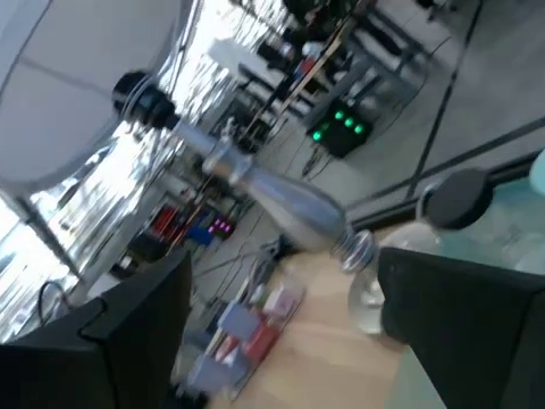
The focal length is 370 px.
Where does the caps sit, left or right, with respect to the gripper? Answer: Should be right.
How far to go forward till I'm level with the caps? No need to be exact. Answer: That'd be 5 in.
